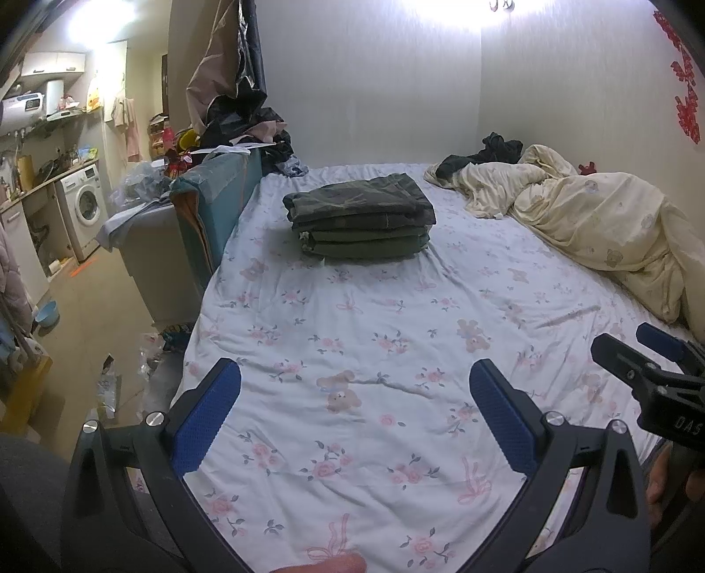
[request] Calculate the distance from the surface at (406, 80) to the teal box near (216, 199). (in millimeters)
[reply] Approximately 1500 mm
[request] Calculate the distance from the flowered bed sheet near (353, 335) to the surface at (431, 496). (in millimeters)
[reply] Approximately 263 mm
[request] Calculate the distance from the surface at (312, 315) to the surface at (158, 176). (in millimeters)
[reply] Approximately 718 mm
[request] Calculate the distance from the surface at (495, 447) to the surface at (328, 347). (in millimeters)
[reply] Approximately 270 mm
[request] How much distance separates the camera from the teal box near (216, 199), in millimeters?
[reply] Approximately 509 mm
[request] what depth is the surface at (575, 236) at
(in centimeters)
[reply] Approximately 59.5 cm
